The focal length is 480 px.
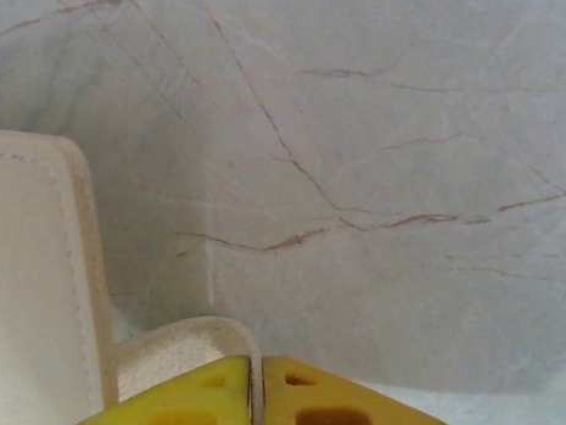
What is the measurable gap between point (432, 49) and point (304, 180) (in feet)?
0.098

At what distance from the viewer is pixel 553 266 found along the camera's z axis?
0.278 feet

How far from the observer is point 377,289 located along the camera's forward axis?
0.300 ft

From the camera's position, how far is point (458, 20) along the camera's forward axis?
0.243 feet

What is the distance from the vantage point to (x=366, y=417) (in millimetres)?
70

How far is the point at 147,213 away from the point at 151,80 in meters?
0.026

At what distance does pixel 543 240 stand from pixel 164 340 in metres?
0.075

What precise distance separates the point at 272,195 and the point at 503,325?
0.159ft

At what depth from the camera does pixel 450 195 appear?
0.274 ft

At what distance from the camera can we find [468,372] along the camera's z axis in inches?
3.71

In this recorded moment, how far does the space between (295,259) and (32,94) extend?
6.0cm

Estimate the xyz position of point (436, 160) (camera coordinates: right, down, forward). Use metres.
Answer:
(0.026, -0.009, 0.082)

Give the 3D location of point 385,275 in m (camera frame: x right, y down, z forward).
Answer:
(0.019, 0.012, 0.090)

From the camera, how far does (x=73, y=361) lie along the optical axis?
3.30 inches

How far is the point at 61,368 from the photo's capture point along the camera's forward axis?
8.6 cm

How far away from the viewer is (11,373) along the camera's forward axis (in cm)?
9.1

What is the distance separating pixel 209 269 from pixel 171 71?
0.039 metres

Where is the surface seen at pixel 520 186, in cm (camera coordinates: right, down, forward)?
(3.9, -0.4, 8.1)

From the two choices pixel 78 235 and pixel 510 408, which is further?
pixel 510 408
